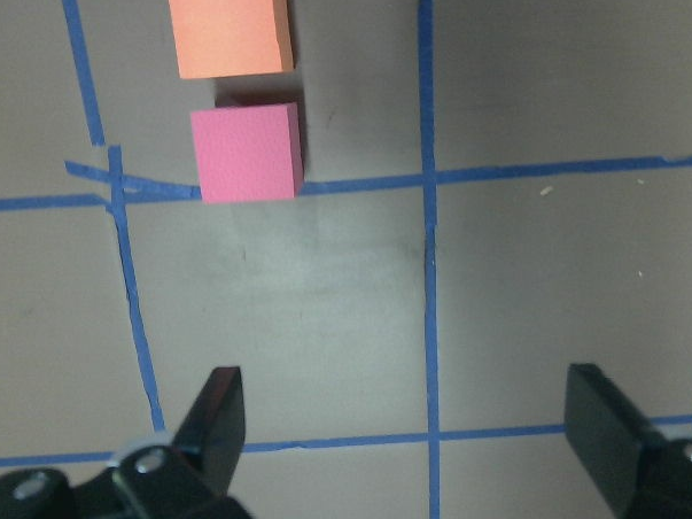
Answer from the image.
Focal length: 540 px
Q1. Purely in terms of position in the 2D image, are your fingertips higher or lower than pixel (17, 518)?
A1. The fingertips are higher in the 2D image.

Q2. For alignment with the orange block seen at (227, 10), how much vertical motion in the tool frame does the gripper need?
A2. Shift 13.8 centimeters up to line up.

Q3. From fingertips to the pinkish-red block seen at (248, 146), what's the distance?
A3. Something like 22.1 centimeters.

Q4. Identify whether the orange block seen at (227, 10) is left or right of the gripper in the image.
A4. The answer is left.

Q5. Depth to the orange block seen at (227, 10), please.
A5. It's about 31.4 centimeters away.

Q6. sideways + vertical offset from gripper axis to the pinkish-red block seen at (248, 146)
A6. Move the gripper 9.0 centimeters left and 6.0 centimeters up.

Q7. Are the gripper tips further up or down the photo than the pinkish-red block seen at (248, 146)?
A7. In the photo, the gripper tips appear further down.

